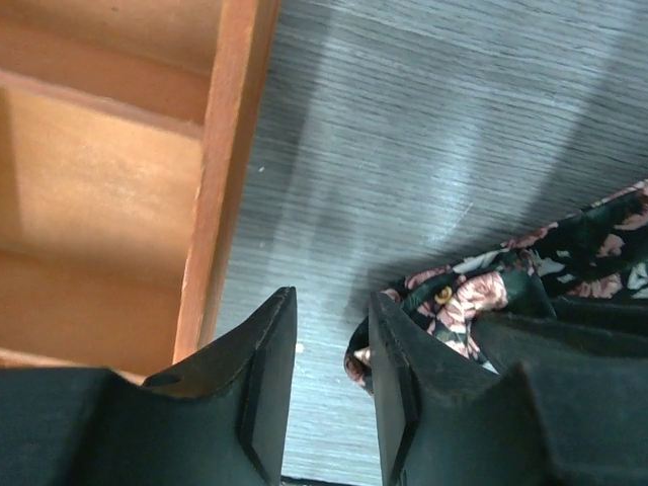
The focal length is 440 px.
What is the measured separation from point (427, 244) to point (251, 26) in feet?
0.348

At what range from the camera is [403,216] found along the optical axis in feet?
0.523

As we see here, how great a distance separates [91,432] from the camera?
0.032 m

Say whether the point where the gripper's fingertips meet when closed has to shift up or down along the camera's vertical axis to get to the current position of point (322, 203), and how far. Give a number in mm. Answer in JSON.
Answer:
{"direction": "up", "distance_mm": 33}

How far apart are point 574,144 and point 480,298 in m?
0.061

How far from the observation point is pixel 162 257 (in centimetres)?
16.6

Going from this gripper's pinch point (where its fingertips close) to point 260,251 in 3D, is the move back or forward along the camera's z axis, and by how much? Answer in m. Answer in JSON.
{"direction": "forward", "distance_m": 0.019}

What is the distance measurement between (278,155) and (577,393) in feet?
0.420

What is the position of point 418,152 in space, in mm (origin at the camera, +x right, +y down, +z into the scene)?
(32, -31, 147)

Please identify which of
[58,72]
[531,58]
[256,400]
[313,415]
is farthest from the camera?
[313,415]

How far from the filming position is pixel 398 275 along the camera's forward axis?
0.173 meters

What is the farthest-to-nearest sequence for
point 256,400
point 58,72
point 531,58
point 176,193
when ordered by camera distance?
point 176,193 → point 531,58 → point 58,72 → point 256,400

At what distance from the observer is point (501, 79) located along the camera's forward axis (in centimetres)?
13.4

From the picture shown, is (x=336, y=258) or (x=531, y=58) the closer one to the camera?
(x=531, y=58)

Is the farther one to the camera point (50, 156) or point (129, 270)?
point (129, 270)

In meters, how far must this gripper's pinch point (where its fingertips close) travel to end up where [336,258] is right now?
0.024

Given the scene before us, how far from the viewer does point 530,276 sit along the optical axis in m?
0.147

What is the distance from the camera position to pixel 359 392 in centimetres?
20.9

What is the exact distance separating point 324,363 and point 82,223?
0.375 ft

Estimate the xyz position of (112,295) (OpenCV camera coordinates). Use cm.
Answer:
(-7.7, 1.9, 16.1)

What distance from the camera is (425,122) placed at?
0.142m

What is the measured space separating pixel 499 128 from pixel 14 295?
0.560 ft

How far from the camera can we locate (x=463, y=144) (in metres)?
0.145

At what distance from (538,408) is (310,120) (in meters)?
0.124

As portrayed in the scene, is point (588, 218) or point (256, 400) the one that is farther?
point (588, 218)

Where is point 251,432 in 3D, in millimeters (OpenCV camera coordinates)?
(-11, 30, 68)

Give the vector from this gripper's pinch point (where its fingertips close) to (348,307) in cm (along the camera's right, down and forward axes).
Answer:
(0.8, 0.8, 3.3)
